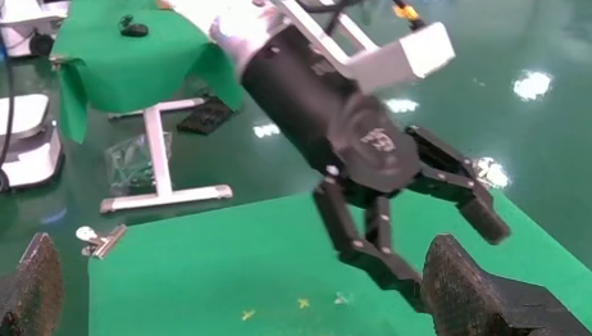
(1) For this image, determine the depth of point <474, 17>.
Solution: 349.4 centimetres.
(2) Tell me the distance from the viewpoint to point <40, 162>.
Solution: 218.5 centimetres.
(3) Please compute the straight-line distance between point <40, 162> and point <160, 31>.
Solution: 78.0 centimetres.
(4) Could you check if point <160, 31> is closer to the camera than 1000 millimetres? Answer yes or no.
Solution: No.
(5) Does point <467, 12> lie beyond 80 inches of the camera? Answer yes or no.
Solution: Yes.
